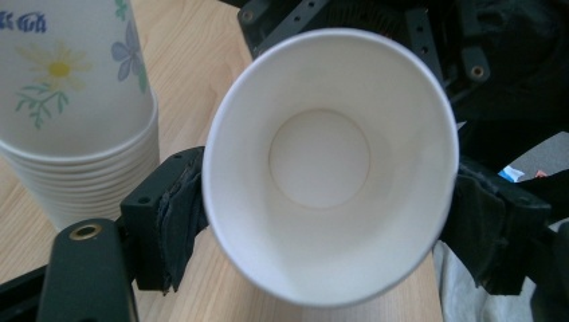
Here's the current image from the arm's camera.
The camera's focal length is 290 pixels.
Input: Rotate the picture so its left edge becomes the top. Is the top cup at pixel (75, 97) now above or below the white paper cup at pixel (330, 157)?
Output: above
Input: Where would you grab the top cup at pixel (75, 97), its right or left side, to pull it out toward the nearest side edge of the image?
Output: left
